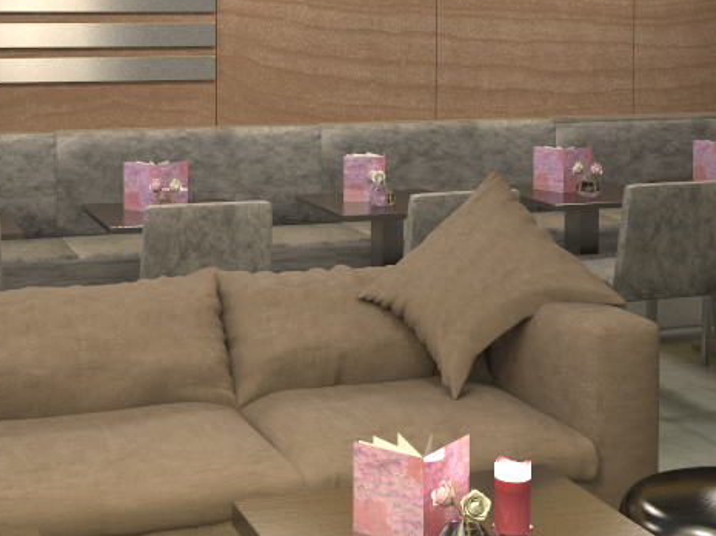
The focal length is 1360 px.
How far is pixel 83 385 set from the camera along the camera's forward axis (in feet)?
10.4

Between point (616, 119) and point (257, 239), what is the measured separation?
243 cm

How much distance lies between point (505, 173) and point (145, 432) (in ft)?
9.79

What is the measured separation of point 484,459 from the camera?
9.99 ft

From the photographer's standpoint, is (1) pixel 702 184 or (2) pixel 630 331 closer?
(2) pixel 630 331

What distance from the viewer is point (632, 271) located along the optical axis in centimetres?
448

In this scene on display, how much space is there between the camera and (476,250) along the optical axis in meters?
3.37

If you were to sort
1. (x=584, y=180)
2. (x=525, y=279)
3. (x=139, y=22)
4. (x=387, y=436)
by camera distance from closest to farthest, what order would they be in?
(x=387, y=436) → (x=525, y=279) → (x=584, y=180) → (x=139, y=22)

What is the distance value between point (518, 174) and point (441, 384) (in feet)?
8.07

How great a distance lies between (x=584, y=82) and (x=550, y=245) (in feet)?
9.12

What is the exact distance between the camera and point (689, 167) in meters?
6.06

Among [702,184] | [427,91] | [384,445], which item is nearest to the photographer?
[384,445]

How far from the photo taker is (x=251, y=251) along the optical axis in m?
4.01

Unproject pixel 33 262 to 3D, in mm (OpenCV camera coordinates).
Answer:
(-1117, -17, 4697)

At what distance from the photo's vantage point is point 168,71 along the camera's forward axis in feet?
17.4

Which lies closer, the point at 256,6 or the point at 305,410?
the point at 305,410

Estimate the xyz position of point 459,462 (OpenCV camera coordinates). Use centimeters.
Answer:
(18, 34, 250)

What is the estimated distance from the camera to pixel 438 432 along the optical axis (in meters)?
3.09

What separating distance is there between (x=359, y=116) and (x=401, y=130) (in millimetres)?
213

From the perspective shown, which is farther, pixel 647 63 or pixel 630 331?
pixel 647 63

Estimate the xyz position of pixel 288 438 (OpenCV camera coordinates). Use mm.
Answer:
(-154, 367, 3081)

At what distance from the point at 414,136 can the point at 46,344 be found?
269 cm

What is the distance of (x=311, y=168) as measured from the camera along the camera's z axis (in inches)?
213
